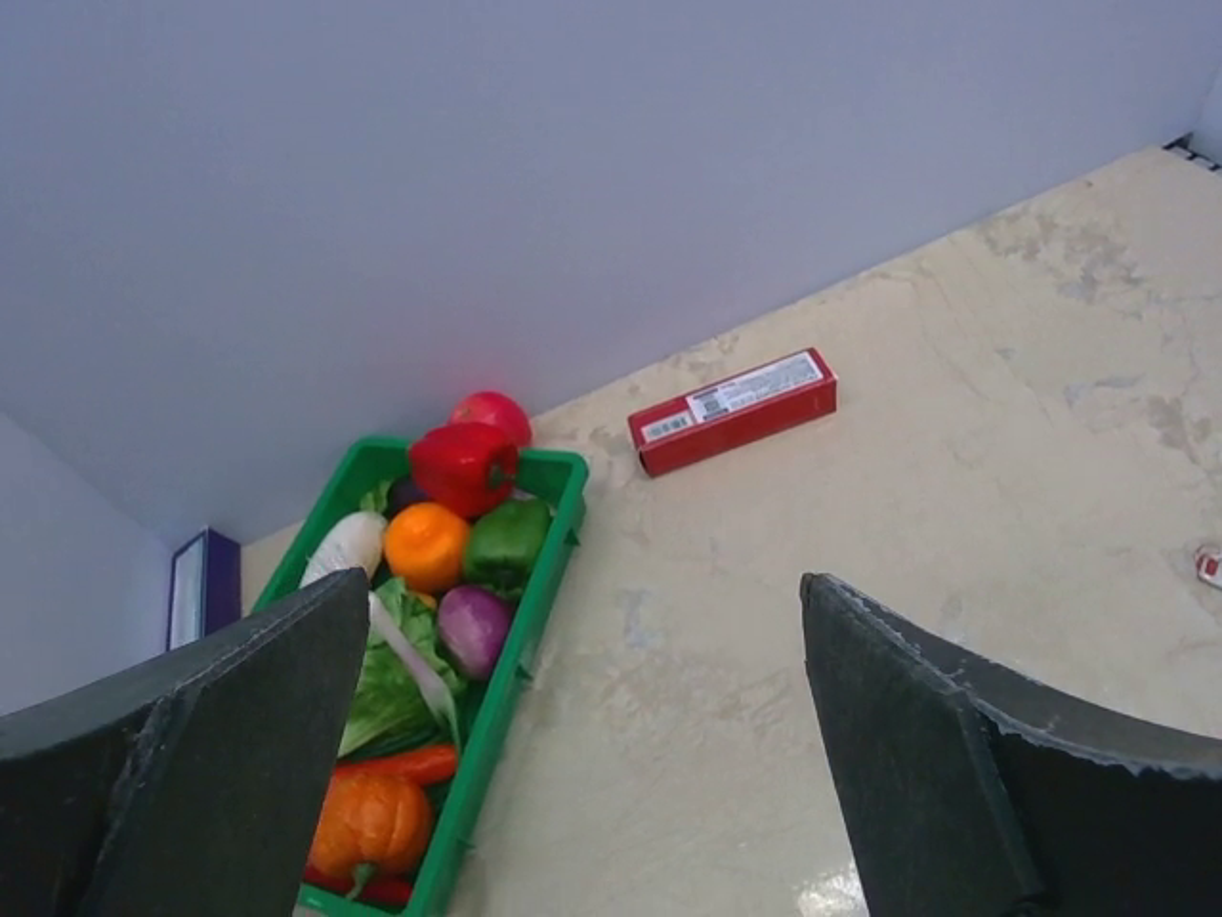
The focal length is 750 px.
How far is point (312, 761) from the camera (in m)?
0.120
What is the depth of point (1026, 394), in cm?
65.5
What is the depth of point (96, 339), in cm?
56.8
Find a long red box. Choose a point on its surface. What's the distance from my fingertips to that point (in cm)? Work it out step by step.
Where the fingertips would meet: at (582, 587), depth ≈ 14.8 cm
Long red box: at (783, 392), depth ≈ 66.2 cm
Forward = object depth − fingertip depth = 66.2 − 14.8 = 51.4 cm
Right of the fingertips ≈ 15.1 cm
Down from the fingertips ≈ -8.8 cm
Distance = √(forward² + right² + down²) = √(51.4² + 15.1² + (-8.8)²) = 54.3 cm
